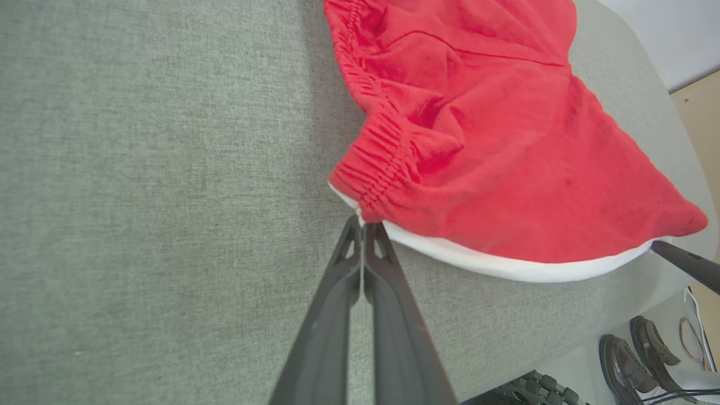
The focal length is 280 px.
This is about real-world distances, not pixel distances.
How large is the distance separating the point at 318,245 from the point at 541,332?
161 millimetres

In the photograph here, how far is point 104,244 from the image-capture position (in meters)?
0.093

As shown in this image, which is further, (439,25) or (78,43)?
(439,25)

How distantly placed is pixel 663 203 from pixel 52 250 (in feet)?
1.149

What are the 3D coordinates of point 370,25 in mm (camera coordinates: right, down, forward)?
(6, -91, 146)

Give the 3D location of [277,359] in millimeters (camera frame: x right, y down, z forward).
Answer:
(-33, 67, 111)

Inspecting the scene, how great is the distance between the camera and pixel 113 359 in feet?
0.298

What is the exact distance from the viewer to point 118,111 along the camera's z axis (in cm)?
10.1

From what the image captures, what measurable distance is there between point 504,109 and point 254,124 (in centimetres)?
13.6

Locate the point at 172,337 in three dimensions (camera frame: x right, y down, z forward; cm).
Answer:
(-6.8, 5.2, 9.8)

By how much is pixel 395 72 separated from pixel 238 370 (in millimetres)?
152

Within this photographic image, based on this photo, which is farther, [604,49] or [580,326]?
[604,49]

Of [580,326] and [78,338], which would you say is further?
[580,326]

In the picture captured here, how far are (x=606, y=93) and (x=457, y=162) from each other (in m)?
0.249

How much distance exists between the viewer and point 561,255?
0.165 m

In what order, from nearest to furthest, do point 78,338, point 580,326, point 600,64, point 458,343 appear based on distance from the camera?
point 78,338, point 458,343, point 580,326, point 600,64

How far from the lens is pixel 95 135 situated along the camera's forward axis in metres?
0.097

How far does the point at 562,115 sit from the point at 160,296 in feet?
0.799

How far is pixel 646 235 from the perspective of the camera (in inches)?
7.72

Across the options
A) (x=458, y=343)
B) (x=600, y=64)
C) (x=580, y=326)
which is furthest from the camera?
(x=600, y=64)

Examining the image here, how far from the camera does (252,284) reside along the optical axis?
0.359ft

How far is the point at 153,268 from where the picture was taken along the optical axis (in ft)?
0.321

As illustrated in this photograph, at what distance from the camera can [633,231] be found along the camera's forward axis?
7.63 inches
